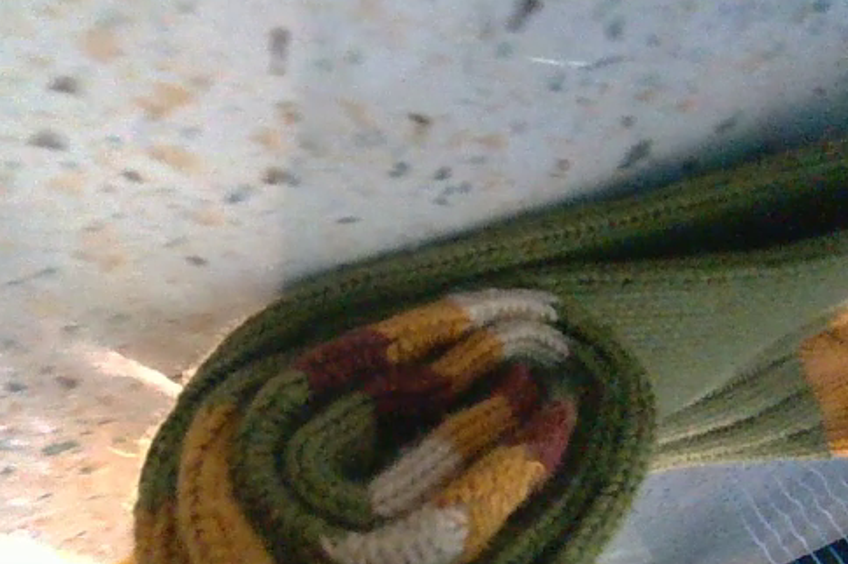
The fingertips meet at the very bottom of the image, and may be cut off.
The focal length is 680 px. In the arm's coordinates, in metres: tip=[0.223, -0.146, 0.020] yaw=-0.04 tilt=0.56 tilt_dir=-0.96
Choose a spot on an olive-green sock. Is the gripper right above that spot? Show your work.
Olive-green sock: pixel (405, 466)
Spot straight below the gripper: (322, 440)
Error right in the image ≈ 0.004 m
Error up in the image ≈ 0.029 m, after correcting for the viewing angle (in raw pixels, the point is below the landing spot)
Image right, in the arm's axes = (cos(yaw), sin(yaw)) = (cos(-0.04), sin(-0.04)) = (0.999, -0.040)
Image up, in the arm's axes = (-sin(yaw), cos(yaw)) = (0.040, 0.999)
Move = error right × image right + error up × image up = 0.004 × (0.999, -0.040) + 0.029 × (0.040, 0.999) = (0.005, 0.029) m
Target = tip + move = (0.223, -0.146) + (0.005, 0.029) = (0.228, -0.117) m
Length of the move = √(0.005² + 0.029²) = 0.029 m
Lined up (within 0.02 m)? 0.029 ≥ 0.02, so no
